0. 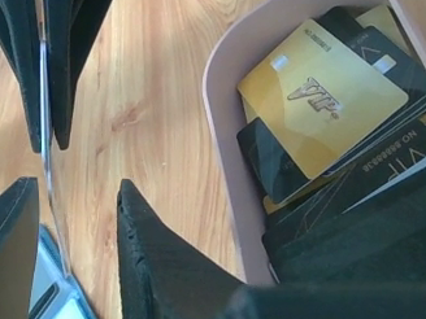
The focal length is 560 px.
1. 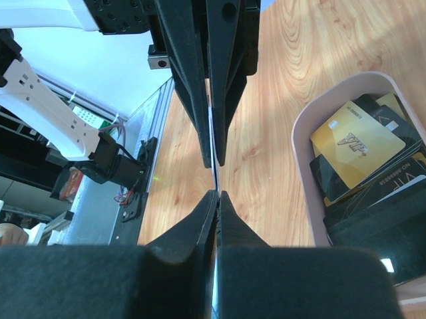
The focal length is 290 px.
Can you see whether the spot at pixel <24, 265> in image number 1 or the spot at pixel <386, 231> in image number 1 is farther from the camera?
The spot at pixel <386, 231> in image number 1
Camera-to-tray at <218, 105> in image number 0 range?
30.3 centimetres
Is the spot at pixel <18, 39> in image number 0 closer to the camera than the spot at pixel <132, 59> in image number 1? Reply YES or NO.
YES
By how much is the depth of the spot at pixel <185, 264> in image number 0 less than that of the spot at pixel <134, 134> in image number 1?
74.1 centimetres
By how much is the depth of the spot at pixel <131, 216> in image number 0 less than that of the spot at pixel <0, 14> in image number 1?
17.4 centimetres
